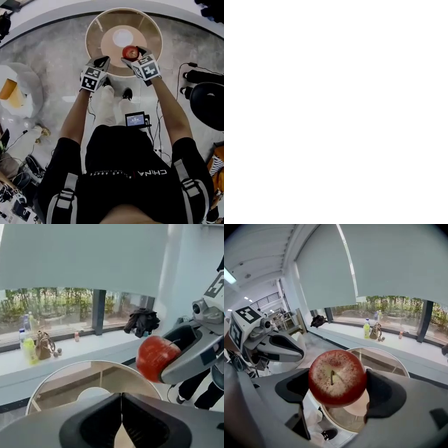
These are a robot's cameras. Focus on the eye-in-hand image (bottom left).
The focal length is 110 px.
Query: Can you estimate how far the point at column 28, row 392 is from the point at column 57, row 258? Answer in centimetres.
Result: Looks like 110.2 centimetres.
Query: Say whether the point at column 193, row 289 sits closer to the lens than the point at column 57, row 258 does. Reply YES or NO.
Result: NO
Query: Does the point at column 100, row 380 sit beyond the 110 centimetres mark from the camera? Reply YES or NO.
Result: NO
Query: The point at column 168, row 345 and the point at column 154, row 306: how much farther off is the second one? Answer in centimetres.
Result: Roughly 157.8 centimetres farther from the camera.
Query: Range to the point at column 28, row 392? Answer in centimetres.
Result: 73.0 centimetres.
Query: what is distance of the point at column 115, row 335 to the camera
Answer in centimetres.
Result: Close to 136.2 centimetres.
Query: For the log: distance between the point at column 154, row 306 and the point at column 193, row 289? Answer in centimetres.
Result: It's about 120.0 centimetres.
